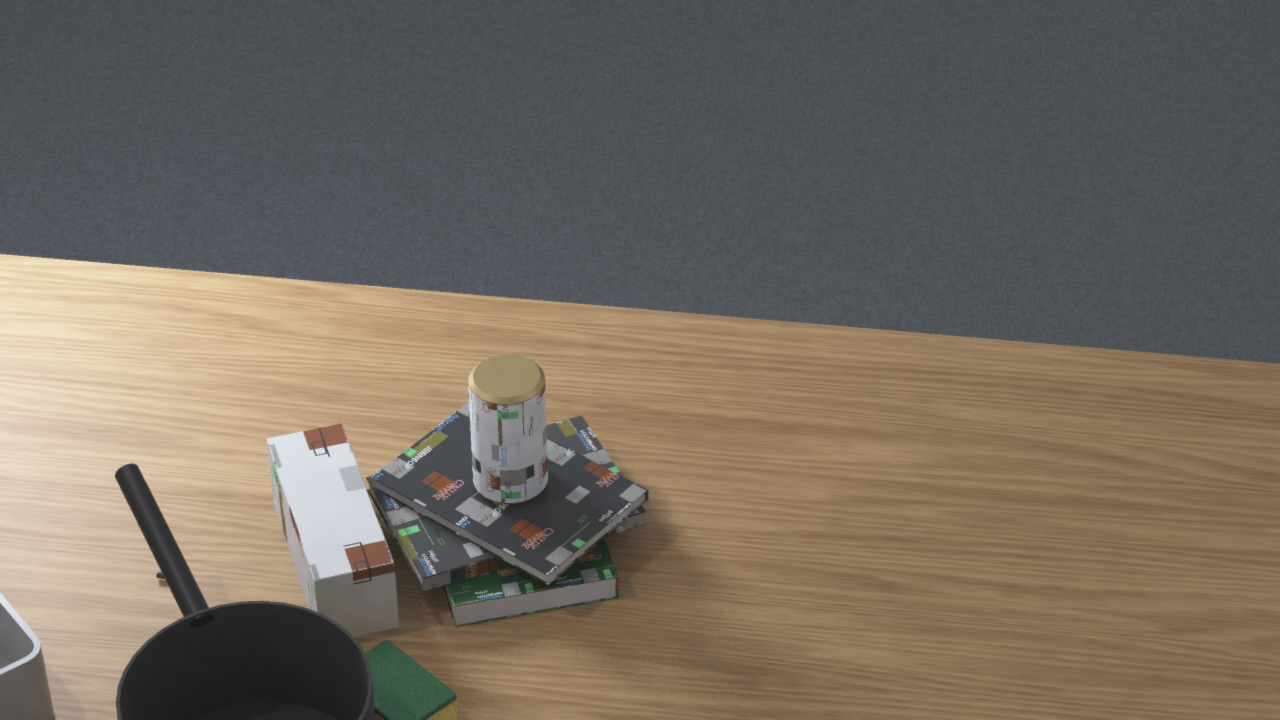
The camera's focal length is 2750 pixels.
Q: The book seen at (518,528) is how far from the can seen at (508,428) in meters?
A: 0.1 m
